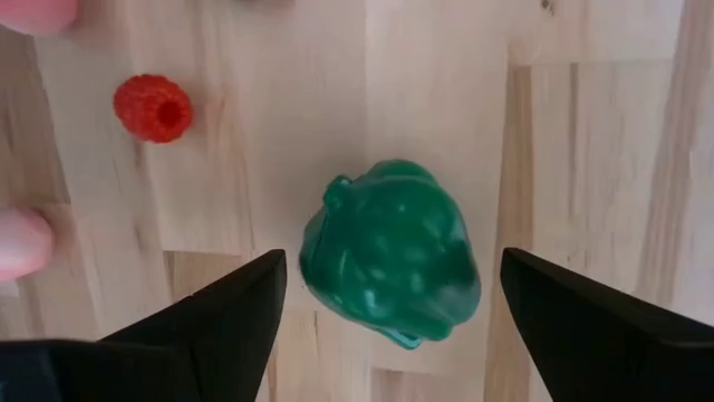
- If I'm looking through this camera, how far away is the raspberry seen at (x=154, y=108)?
- About 4.6 in
- If I'm looking through this camera, how far away is the green toy pepper seen at (x=391, y=262)?
- About 3.4 in
- If I'm looking through this camera, how far away is pixel (x=287, y=152)?
- About 5.2 in
- If I'm looking through this camera, how far away is pixel (x=443, y=38)?
- About 4.4 in
- If I'm looking through this camera, how far away is pixel (x=337, y=274)?
- About 3.6 in
